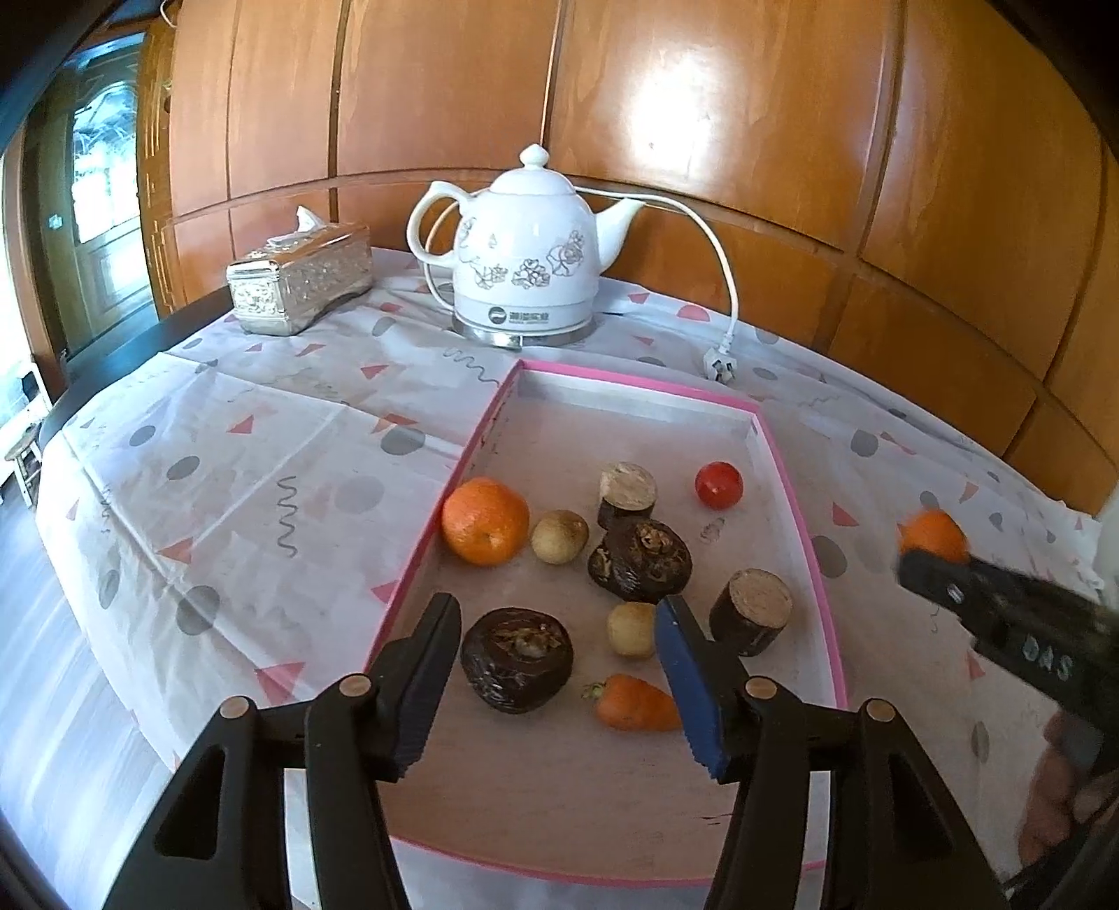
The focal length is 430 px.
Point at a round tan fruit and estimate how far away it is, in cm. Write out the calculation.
Position in the image: (561, 535)
Edge pixels: (542, 561), (576, 513)
Span in pixels = √((576 - 542)² + (561 - 513)²) = 59 px
True span ≈ 2.7 cm
Depth = focal length × true span / span in pixels = 430 × 2.7 / 59 = 19.7 cm
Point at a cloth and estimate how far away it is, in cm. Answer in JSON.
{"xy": [223, 542], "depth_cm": 19.4}
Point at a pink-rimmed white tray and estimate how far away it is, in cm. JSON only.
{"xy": [545, 794], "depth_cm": 12.9}
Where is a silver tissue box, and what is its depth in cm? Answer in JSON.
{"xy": [285, 282], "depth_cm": 36.3}
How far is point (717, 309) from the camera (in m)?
0.467
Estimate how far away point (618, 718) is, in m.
0.142
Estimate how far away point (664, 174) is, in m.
0.386
